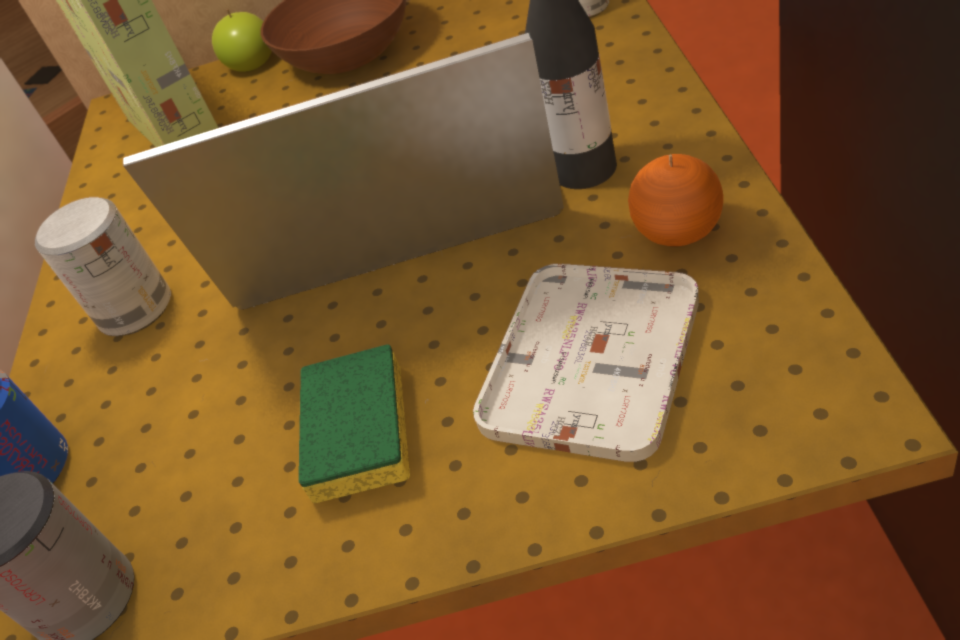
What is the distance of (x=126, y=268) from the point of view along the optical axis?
2.618ft

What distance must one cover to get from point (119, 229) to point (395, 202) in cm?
24.6

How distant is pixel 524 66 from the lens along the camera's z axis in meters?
0.664

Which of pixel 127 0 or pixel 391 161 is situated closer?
pixel 391 161

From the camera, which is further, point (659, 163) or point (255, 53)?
point (255, 53)

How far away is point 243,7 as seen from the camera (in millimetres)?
1153

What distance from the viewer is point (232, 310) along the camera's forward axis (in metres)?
0.827

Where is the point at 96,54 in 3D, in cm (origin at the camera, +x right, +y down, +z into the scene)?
(-42.8, -29.6, 101.5)

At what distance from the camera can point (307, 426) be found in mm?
668

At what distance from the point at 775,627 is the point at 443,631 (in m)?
0.547

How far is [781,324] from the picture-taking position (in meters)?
0.664

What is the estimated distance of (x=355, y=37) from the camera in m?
1.011

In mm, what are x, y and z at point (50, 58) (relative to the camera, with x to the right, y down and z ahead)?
(-992, -604, 2102)

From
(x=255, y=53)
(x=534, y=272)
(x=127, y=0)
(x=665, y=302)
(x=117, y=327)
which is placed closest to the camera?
(x=665, y=302)

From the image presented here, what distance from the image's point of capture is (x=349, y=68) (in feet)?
3.478

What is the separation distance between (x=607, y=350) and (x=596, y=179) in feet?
0.670

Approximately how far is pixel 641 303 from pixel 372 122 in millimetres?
247
